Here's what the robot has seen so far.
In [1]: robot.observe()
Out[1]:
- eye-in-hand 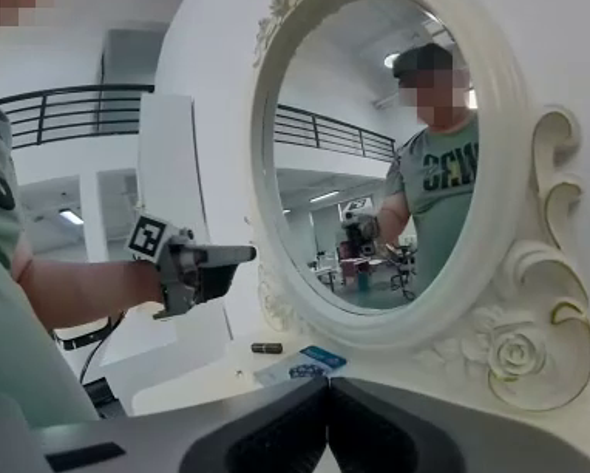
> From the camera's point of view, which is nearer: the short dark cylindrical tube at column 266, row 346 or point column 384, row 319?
Point column 384, row 319
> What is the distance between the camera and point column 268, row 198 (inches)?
22.1 inches
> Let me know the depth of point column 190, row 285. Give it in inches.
13.7 inches
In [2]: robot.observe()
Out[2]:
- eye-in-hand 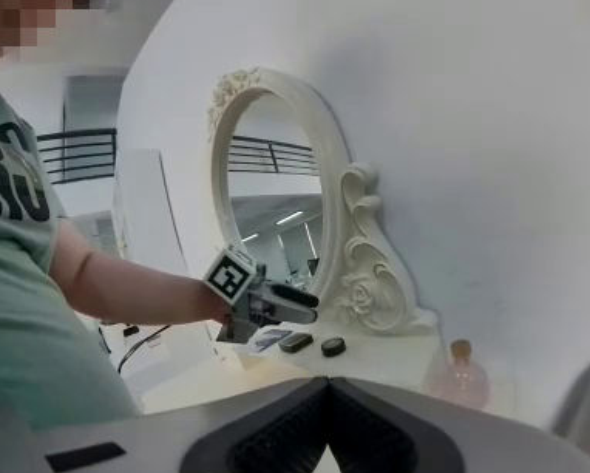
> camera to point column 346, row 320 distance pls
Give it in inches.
18.7 inches
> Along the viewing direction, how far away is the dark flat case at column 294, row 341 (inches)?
20.3 inches
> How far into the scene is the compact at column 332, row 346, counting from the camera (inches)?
16.5 inches
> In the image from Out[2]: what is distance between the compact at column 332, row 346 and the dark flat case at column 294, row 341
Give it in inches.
5.0 inches
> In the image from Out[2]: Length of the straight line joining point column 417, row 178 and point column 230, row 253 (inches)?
12.6 inches
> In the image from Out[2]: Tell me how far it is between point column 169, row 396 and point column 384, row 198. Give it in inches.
32.6 inches
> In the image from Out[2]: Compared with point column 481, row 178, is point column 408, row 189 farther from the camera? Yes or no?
Yes
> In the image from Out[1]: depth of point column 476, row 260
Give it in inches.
7.5 inches
